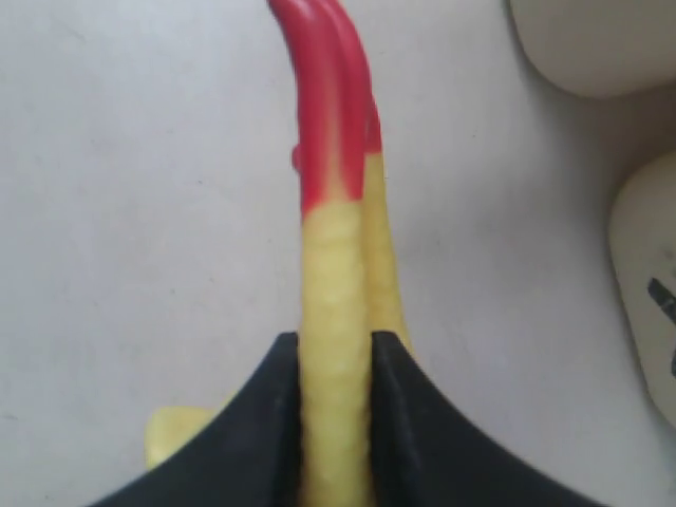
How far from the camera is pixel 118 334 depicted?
24.4 cm

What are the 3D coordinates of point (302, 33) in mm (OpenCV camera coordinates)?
(-6, -36, 95)

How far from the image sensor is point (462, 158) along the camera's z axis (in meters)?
0.27

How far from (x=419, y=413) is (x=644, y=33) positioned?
0.19 metres

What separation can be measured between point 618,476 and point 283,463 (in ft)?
0.88

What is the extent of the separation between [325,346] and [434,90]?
0.674 ft

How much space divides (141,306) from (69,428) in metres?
0.06

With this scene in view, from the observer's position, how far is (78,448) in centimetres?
23.9

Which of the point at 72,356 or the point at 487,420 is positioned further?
the point at 487,420

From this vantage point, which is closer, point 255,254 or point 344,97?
point 344,97

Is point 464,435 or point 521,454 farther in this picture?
point 521,454

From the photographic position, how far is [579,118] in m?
0.28

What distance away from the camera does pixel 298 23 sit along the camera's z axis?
95mm

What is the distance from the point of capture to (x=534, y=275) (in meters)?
0.27

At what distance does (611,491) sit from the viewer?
27.3 centimetres

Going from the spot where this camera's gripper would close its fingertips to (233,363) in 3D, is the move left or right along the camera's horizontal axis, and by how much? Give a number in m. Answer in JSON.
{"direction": "left", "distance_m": 0.051}

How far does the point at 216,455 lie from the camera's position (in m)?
0.07

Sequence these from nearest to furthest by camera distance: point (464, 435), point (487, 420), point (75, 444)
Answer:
1. point (464, 435)
2. point (75, 444)
3. point (487, 420)

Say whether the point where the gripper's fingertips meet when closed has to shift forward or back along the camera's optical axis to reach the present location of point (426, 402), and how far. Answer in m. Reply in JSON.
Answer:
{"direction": "back", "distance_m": 0.036}

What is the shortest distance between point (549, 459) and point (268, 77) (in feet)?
0.79

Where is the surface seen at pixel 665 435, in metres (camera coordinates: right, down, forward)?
(0.175, 0.109, 0.279)

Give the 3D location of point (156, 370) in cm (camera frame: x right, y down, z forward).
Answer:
(-8.4, 6.5, 24.5)

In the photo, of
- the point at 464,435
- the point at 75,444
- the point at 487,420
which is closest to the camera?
the point at 464,435

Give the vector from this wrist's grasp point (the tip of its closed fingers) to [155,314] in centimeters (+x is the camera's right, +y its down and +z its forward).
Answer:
(-8.7, 0.5, 12.6)

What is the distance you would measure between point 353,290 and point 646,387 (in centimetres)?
25.3

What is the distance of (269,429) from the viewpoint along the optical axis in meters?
0.08

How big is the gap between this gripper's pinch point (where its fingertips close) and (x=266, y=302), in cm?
13.8
